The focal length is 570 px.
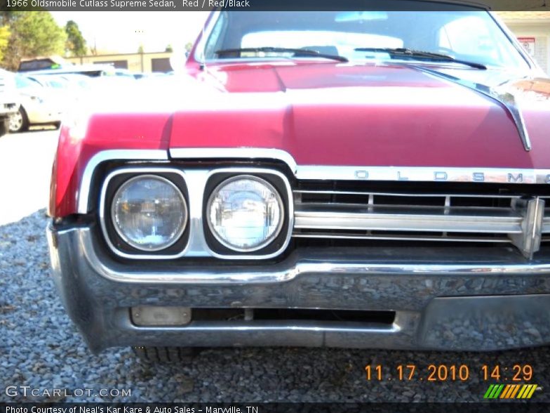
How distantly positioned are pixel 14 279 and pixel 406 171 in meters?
2.97

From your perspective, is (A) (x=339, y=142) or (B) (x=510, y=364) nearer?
(A) (x=339, y=142)

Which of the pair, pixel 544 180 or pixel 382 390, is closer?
pixel 544 180

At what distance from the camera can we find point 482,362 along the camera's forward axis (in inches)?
97.7

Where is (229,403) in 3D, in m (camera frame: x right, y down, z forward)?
(-0.17, 0.75, 2.17)

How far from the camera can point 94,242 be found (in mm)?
1600

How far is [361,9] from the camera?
10.1ft

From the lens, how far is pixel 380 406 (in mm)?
2156

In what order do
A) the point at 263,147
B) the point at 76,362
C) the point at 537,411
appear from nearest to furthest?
the point at 263,147
the point at 537,411
the point at 76,362

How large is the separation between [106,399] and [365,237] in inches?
50.4

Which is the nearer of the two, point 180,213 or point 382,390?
point 180,213

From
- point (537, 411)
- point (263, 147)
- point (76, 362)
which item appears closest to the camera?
point (263, 147)

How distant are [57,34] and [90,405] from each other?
43303 millimetres

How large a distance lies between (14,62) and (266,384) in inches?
1502

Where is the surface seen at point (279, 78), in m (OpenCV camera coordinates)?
(0.02, -0.49, 2.18)

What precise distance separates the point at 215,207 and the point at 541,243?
1.01m

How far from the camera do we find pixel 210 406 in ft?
7.04

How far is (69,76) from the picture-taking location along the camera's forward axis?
17.0 meters

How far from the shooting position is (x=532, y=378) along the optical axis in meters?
2.35

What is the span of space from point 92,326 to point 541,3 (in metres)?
15.1

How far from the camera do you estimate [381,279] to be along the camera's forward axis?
5.25 ft

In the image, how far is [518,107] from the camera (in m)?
1.71

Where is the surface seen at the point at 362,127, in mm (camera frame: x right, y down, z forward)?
(248, -224, 1613)
